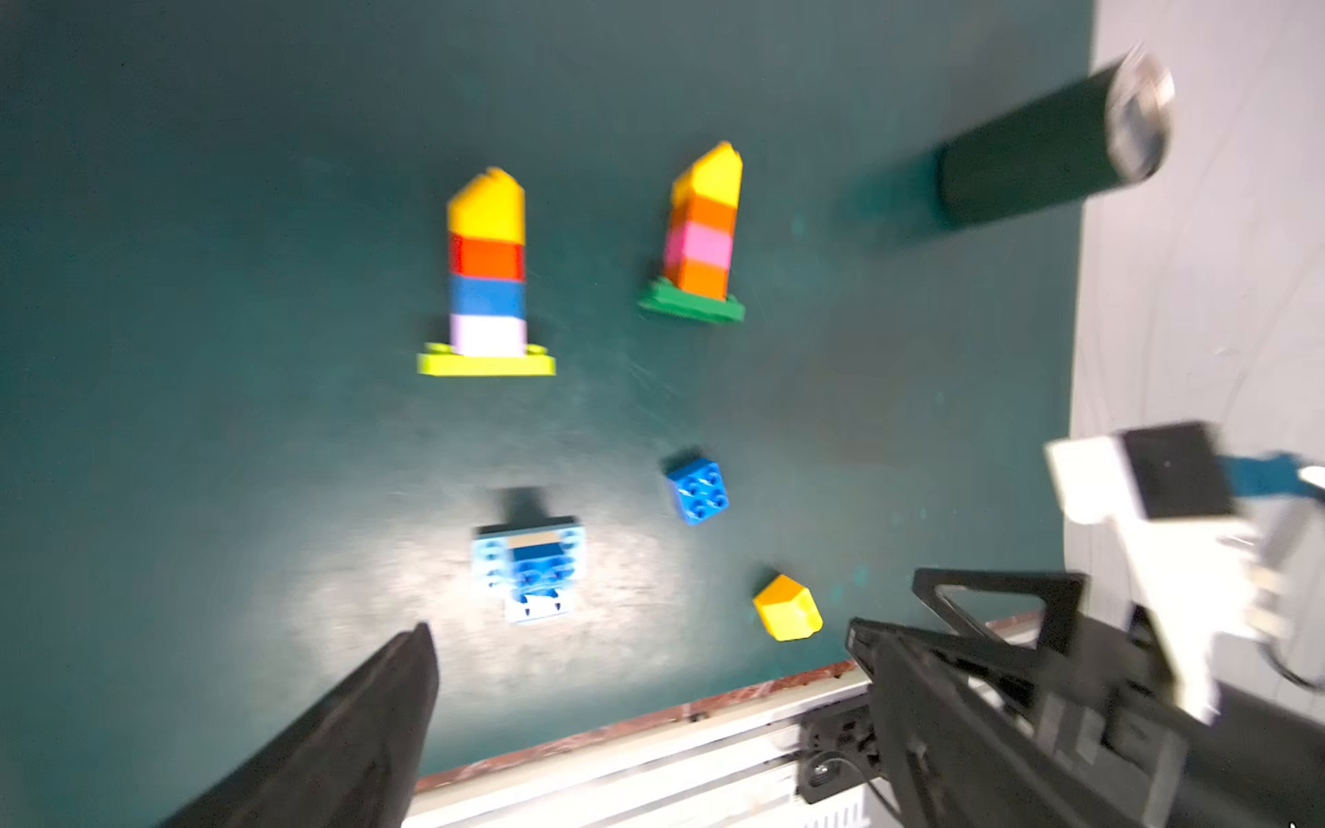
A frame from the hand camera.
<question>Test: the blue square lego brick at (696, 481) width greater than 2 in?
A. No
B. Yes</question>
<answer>A</answer>
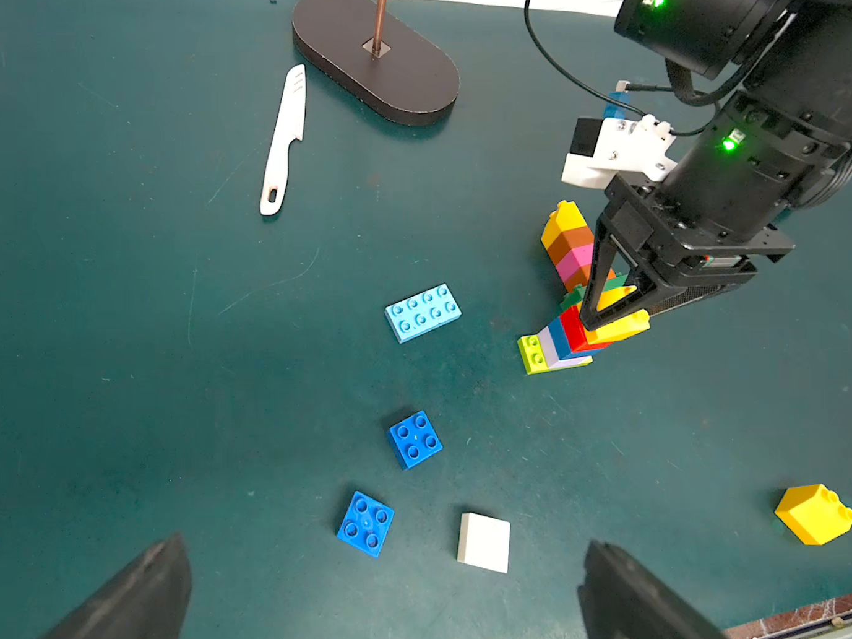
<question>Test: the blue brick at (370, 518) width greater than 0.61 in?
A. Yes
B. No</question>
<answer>A</answer>
